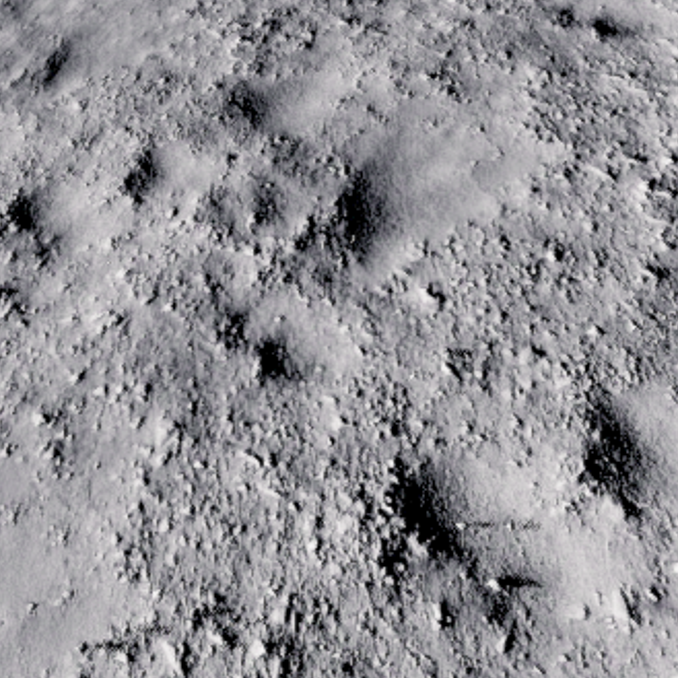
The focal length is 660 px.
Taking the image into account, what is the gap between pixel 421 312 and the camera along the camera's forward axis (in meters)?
4.26

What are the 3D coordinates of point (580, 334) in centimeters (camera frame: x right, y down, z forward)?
(142, -3, 401)

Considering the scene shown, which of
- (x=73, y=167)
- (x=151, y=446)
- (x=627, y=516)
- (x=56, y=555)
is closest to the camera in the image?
(x=627, y=516)

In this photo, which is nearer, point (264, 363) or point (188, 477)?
point (188, 477)

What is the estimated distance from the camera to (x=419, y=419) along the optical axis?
3840mm

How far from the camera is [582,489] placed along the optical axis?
3494 mm

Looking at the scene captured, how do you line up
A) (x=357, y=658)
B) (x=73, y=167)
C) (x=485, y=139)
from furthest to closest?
(x=73, y=167) → (x=485, y=139) → (x=357, y=658)

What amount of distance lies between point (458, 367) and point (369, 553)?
122 centimetres

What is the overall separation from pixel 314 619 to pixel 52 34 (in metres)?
6.91

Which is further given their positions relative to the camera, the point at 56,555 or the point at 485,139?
the point at 485,139

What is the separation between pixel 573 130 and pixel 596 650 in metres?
3.62

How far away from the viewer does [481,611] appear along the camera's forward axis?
3227 millimetres

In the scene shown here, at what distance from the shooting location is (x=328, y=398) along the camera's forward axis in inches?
157

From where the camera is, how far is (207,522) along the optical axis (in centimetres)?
365

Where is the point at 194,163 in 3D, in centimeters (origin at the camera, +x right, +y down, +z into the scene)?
(-122, -146, 543)

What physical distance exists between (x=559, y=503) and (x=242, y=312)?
2.30 meters

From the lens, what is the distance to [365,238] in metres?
4.69

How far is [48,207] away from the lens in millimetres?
5379

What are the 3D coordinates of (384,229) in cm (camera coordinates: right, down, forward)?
(31, -78, 471)

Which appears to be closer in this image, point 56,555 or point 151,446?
point 56,555

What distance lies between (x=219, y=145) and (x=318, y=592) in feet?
12.3

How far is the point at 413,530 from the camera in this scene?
3484 millimetres

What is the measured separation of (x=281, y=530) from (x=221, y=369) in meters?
1.15
